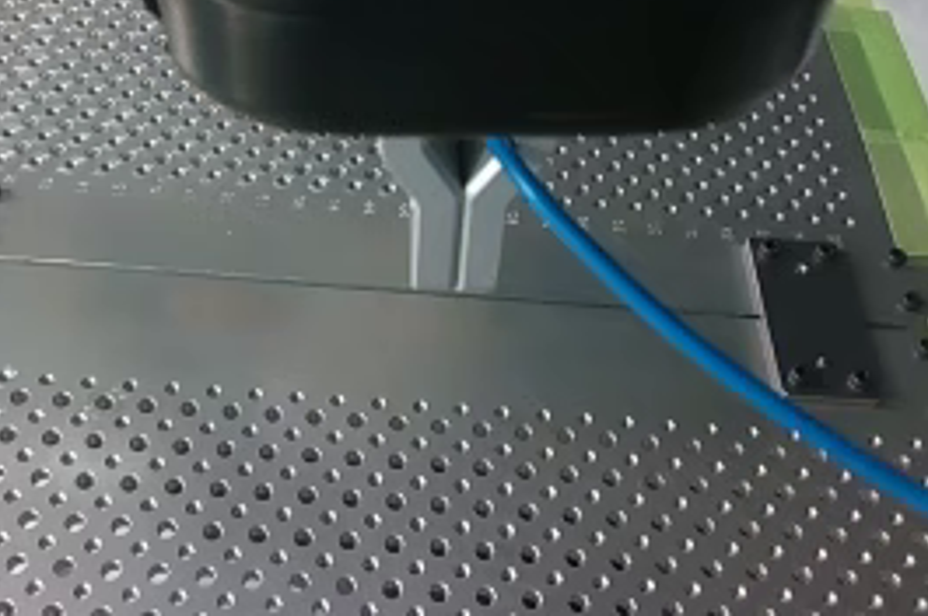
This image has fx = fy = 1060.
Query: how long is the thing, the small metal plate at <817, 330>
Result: Roughly 3 in.
